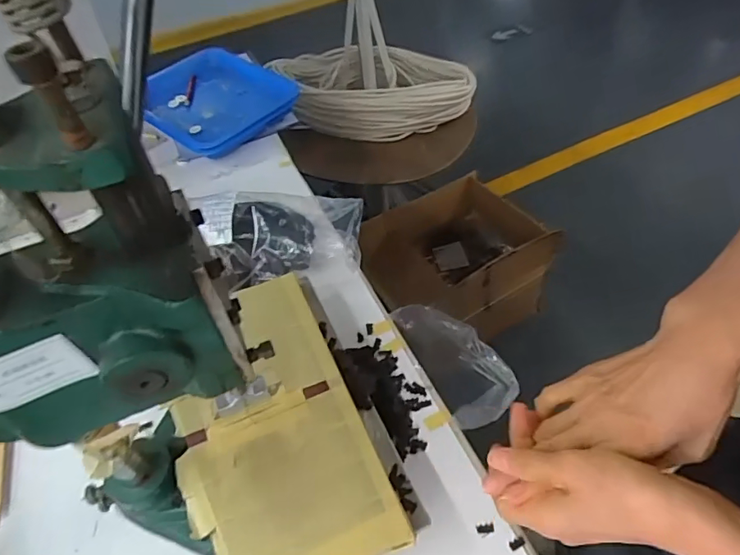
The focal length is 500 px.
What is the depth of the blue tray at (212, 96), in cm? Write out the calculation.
Opposite edges: (144, 96), (298, 96)
Actual size ~ 28.9 cm
Size in pixels = 298 - 144 = 154 px
Distance = focal length * actual size / size in pixels = 500 * 28.9 / 154 = 93.8 cm
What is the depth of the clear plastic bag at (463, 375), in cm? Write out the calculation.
Opposite edges: (412, 304), (489, 424)
Actual size ~ 17.7 cm
Size in pixels = sqrt((489 - 412)**2 + (424 - 304)**2) = 143 px
Distance = focal length * actual size / size in pixels = 500 * 17.7 / 143 = 61.9 cm
